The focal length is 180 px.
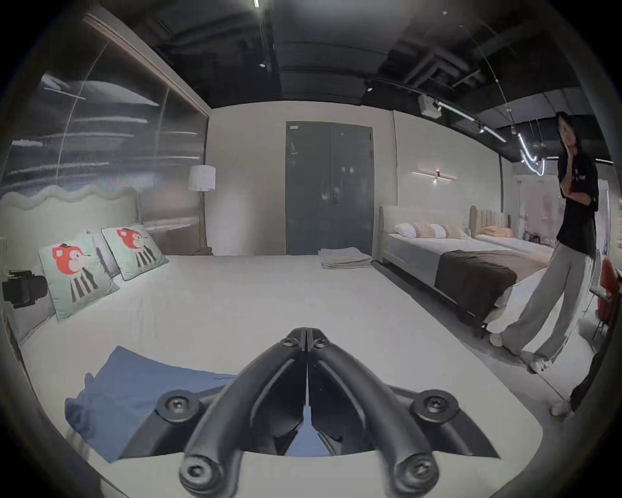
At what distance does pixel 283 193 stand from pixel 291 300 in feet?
7.79

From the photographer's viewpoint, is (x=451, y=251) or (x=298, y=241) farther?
(x=298, y=241)

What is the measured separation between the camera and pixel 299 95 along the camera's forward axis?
91.28 inches

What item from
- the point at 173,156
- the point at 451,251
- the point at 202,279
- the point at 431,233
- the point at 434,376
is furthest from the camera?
the point at 431,233

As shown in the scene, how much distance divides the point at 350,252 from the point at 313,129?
2396 mm

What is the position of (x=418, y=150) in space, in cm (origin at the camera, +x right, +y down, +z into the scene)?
(197.2, -183.0, 270.8)

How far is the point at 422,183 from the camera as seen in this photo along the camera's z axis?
2837mm

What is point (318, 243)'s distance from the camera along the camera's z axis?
2.96 meters

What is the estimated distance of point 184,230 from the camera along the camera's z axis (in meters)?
2.11

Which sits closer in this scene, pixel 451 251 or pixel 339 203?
pixel 451 251

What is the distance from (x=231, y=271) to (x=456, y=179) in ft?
13.89

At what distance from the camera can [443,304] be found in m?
1.46

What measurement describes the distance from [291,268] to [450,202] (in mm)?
3629

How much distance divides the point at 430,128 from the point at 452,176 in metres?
1.07

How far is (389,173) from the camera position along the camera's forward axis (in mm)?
2791

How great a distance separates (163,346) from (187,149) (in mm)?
2740

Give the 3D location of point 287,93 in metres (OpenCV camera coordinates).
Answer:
(-0.375, -2.512, 2.250)

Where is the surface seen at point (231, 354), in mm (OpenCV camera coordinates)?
(-194, 255, 377)

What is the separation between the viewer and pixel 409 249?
208.4 centimetres

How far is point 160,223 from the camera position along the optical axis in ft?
5.27

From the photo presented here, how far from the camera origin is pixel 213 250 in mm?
2823

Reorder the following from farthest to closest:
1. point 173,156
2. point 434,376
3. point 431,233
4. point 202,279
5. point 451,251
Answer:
point 431,233 → point 173,156 → point 451,251 → point 202,279 → point 434,376

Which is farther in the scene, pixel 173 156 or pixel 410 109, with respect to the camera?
pixel 410 109
